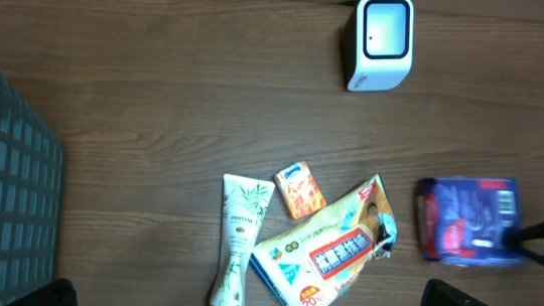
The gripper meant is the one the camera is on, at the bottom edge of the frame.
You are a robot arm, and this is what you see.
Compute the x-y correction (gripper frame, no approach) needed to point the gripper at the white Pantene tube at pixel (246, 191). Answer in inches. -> 0.2 inches right and 6.0 inches down.
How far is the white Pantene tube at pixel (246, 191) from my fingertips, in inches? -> Approximately 15.2 inches.
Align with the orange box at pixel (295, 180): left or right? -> Right.
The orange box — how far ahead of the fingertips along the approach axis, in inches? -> Approximately 14.4 inches.
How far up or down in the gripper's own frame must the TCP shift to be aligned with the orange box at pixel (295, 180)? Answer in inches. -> 5.4 inches down.
